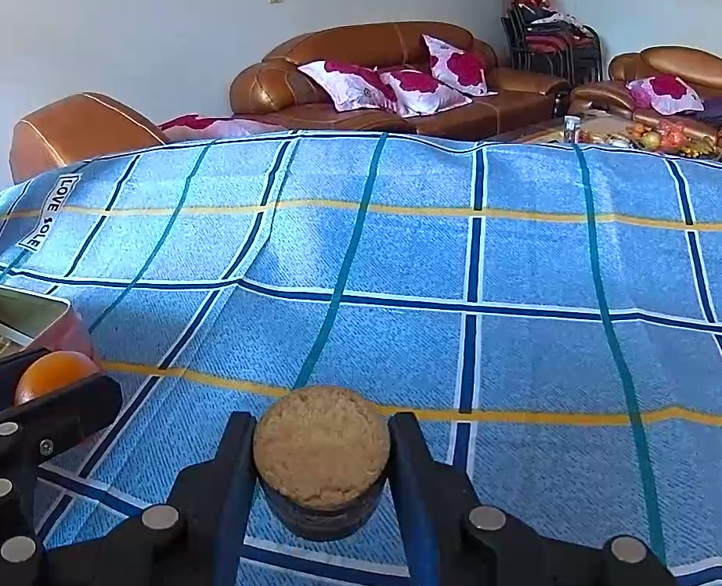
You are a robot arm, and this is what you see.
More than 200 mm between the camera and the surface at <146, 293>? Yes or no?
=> Yes.
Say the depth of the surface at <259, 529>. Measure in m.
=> About 0.160 m.
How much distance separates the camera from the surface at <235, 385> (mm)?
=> About 224 mm.
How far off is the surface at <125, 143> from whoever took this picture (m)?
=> About 1.037 m.
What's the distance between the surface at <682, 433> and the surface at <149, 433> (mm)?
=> About 240 mm.
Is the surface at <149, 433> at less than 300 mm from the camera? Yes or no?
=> Yes.
